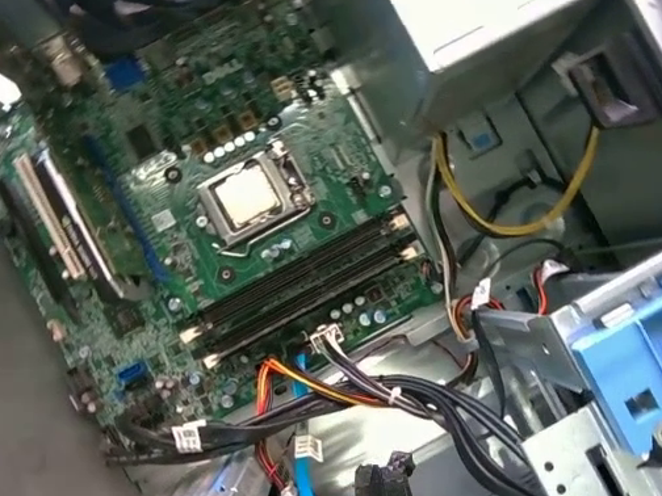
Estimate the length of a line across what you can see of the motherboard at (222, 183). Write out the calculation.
Physical span ~ 24.4 cm
Edge pixels: (23, 279), (356, 119)
Span in the image = sqrt((356 - 23)**2 + (279 - 119)**2) = 369 px
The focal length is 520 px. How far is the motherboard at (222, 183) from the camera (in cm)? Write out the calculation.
Depth = focal length * physical span / span in the image = 520 * 24.4 / 369 = 34.4 cm
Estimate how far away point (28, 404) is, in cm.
28.8
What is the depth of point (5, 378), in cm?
28.2
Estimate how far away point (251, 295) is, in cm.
33.6
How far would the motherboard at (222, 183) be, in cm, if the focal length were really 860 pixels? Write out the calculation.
Depth = focal length * physical span / span in the image = 860 * 24.4 / 369 = 56.9 cm
